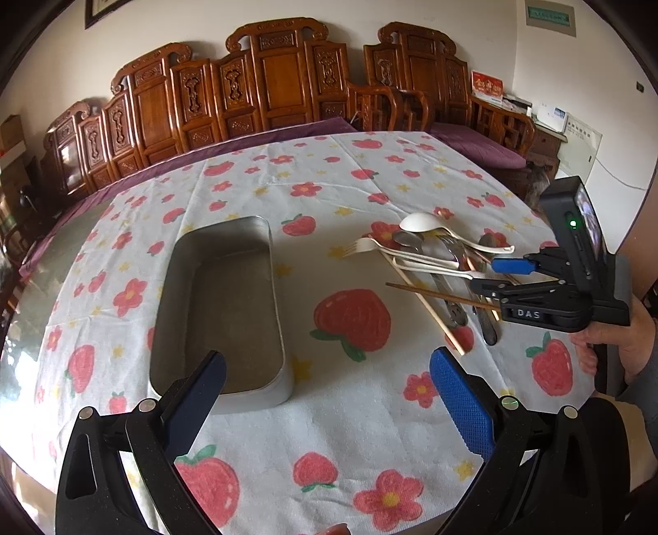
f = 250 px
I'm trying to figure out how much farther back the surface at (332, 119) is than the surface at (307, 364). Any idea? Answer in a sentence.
Relative to the surface at (307, 364), the surface at (332, 119) is further back by 88.0 centimetres.

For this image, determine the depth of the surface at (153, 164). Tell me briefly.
The depth of the surface at (153, 164) is 102.7 centimetres.

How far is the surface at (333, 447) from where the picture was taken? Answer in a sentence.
The estimated depth of the surface at (333, 447) from the camera is 17.3 centimetres.

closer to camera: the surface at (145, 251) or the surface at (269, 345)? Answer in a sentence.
Of the two, the surface at (145, 251) and the surface at (269, 345), the one nearest the camera is the surface at (269, 345).

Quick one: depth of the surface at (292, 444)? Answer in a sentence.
The image puts the surface at (292, 444) at a depth of 17.5 centimetres.

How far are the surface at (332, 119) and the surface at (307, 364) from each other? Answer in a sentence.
The surface at (307, 364) lies at a distance from the surface at (332, 119) of about 125.7 centimetres.

